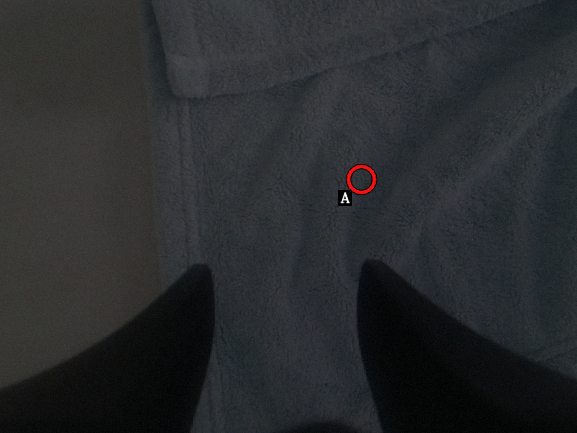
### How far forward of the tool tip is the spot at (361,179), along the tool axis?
5.6 in

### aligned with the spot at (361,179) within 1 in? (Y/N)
N

